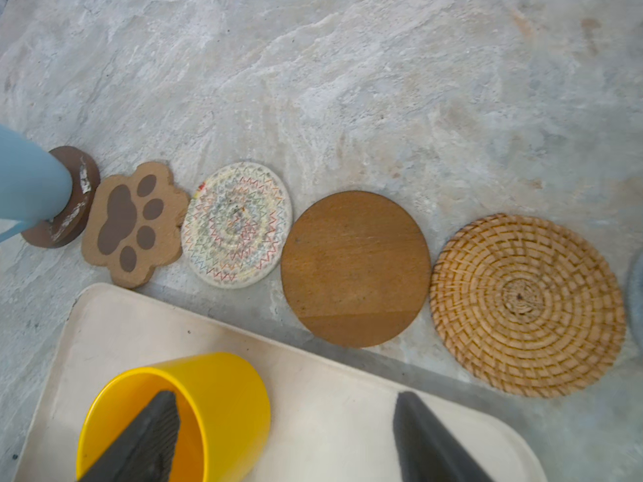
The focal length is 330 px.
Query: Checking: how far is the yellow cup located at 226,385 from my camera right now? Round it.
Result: 0.20 m.
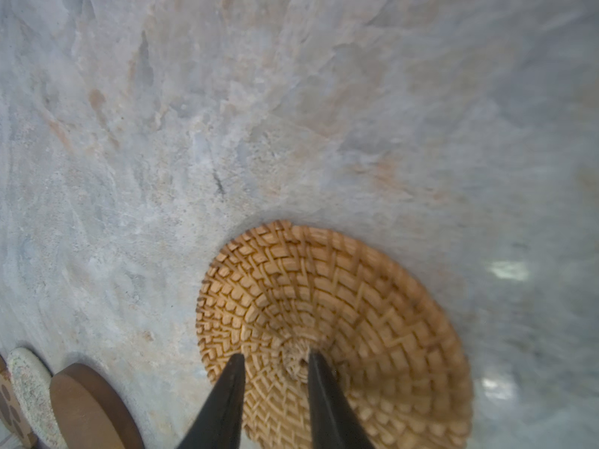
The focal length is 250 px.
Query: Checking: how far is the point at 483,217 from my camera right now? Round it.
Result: 0.07 m.
